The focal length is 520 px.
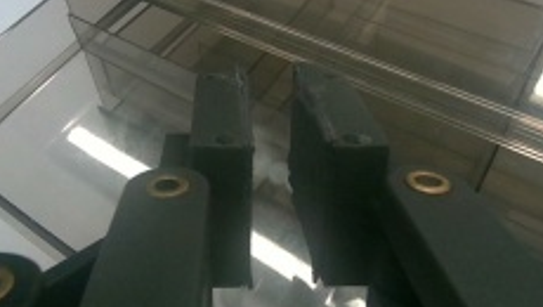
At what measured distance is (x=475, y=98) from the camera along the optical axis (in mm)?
127

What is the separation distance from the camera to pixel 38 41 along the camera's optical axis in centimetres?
16.8

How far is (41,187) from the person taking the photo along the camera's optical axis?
0.775ft

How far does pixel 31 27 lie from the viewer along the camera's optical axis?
0.16 metres

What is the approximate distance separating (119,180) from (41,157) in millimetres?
44

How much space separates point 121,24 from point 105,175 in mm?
92

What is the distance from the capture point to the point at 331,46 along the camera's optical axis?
13.2 centimetres

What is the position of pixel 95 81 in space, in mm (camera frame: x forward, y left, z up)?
(201, 71, 29)

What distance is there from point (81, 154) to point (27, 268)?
19.9 centimetres

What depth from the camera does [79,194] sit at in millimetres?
235

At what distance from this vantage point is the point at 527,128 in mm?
122

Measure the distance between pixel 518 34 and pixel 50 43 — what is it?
15.0cm

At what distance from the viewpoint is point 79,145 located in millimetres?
249

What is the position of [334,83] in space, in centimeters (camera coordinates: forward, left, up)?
(9.5, -1.1, 1.3)

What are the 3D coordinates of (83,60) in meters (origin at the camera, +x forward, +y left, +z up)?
(0.191, 0.073, 0.036)

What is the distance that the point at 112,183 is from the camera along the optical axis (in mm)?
238
